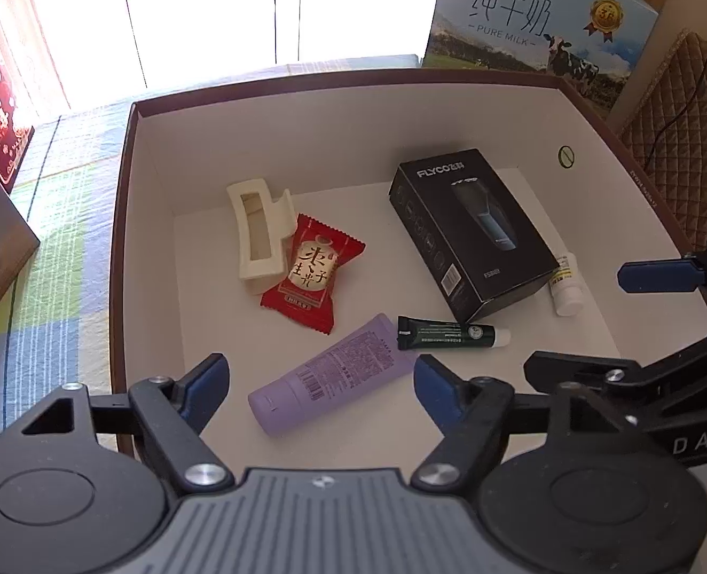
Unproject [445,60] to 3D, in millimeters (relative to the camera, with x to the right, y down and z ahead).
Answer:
(113, -264, 406)

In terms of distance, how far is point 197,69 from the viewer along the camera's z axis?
4.367ft

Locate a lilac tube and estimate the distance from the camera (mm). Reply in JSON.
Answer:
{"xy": [331, 376], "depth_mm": 233}

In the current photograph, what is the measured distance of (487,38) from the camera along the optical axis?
0.372m

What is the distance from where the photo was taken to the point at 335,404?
23.0cm

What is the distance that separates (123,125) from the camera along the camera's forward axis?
0.348 metres

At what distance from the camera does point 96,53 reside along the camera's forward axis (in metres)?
1.013

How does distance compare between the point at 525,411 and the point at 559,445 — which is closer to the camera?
the point at 559,445

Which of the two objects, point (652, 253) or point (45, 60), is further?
point (45, 60)

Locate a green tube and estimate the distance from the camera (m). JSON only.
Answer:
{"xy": [448, 333], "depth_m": 0.268}

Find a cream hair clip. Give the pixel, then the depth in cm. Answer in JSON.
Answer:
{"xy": [256, 229], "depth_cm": 27.2}

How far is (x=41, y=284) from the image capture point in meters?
0.253

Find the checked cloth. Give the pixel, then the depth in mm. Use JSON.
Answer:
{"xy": [48, 223], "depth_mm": 280}

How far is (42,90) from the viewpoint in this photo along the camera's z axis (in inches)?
33.77

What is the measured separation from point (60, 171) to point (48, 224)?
7.1 cm

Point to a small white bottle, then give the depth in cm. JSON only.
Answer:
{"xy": [566, 285], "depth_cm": 28.7}

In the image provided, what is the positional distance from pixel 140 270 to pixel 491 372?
9.27 inches

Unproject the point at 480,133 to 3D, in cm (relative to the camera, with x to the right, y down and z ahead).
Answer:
(11.2, -13.0, 31.3)

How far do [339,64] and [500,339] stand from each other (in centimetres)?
37.8

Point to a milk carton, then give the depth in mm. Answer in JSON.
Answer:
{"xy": [539, 21], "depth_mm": 338}

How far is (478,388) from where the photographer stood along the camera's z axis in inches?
4.15

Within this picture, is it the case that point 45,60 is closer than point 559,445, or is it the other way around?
point 559,445

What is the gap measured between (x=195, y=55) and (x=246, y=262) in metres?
1.448
